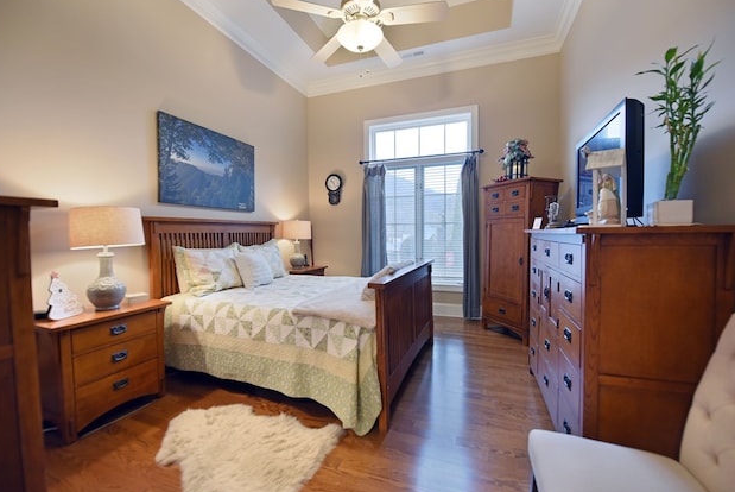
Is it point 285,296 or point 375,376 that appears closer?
point 375,376

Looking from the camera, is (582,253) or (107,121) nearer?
(582,253)

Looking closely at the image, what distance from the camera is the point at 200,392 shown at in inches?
87.2

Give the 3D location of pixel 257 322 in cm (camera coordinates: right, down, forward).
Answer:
(-76, 52, 205)

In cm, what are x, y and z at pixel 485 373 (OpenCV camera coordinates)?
(96, 104, 247)

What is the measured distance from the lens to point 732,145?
1217 millimetres

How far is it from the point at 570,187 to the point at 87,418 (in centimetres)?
438

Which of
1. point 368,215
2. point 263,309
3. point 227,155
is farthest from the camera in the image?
point 368,215

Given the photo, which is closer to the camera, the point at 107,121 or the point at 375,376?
the point at 375,376

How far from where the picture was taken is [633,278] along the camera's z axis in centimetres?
116

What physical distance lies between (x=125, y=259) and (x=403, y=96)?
371cm

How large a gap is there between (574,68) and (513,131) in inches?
32.6

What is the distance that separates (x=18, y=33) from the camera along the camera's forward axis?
1.73 m

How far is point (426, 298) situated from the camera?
301 cm

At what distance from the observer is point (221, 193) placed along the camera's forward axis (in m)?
3.13

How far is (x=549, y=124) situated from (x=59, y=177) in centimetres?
459

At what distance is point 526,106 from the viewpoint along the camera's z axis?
3700mm

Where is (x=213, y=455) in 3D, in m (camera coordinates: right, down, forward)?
(-0.81, 1.10, 1.56)

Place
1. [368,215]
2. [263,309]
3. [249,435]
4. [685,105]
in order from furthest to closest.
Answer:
[368,215]
[263,309]
[249,435]
[685,105]

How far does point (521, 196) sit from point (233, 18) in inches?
137

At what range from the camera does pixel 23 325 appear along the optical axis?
0.86 metres

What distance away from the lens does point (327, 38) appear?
402 centimetres

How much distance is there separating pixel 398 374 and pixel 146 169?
100 inches
